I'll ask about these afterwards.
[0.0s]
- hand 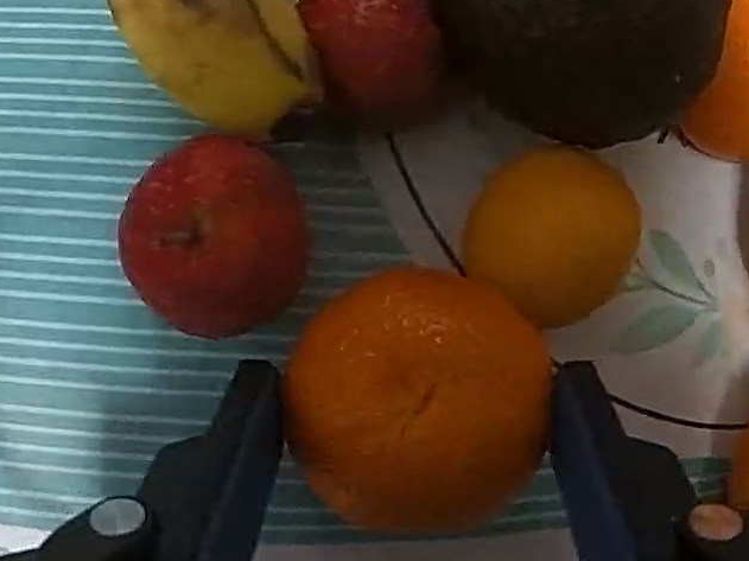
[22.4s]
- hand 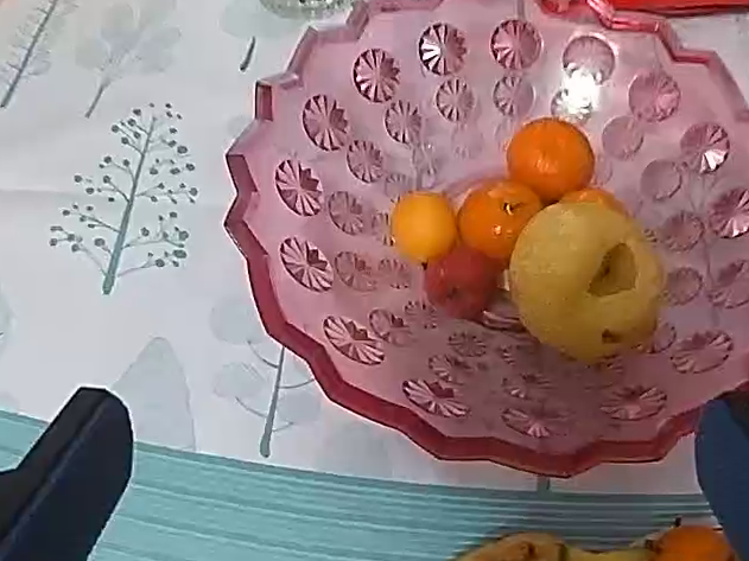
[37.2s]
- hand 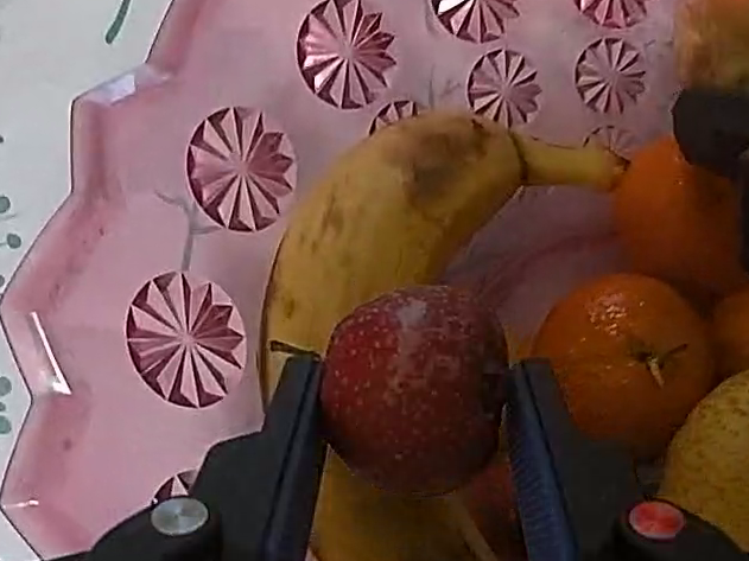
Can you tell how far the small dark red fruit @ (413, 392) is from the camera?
~10.0 centimeters
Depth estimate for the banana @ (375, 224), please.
~15.3 centimeters
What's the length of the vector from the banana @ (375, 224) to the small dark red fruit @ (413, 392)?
~5.8 centimeters
